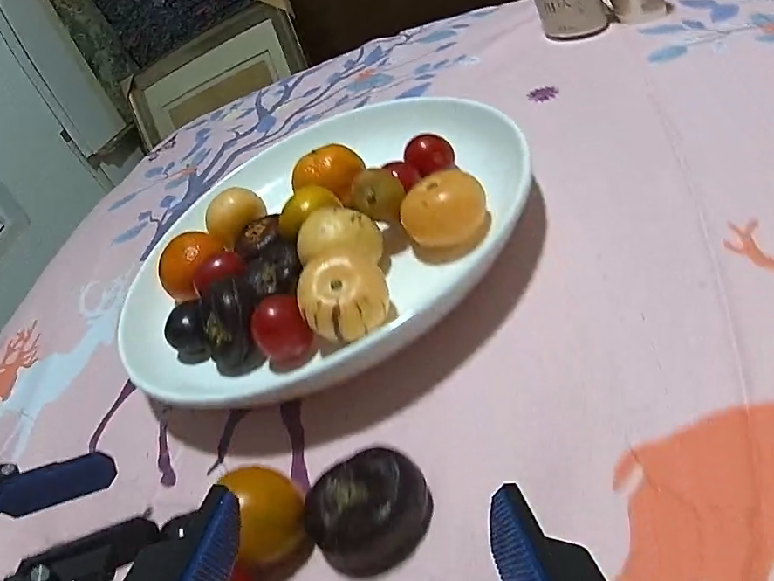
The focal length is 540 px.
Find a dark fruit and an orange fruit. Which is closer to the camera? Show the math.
Dark fruit: pixel (371, 507), depth: about 16.8 cm
Orange fruit: pixel (187, 251), depth: about 30.6 cm
Compare the depths: 16.8 < 30.6
Closer: dark fruit
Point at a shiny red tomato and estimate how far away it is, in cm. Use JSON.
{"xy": [429, 152], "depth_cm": 28.8}
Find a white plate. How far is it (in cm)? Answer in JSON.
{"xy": [487, 141], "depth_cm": 28.6}
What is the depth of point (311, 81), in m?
0.607
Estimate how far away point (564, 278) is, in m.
0.224
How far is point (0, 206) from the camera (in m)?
1.255
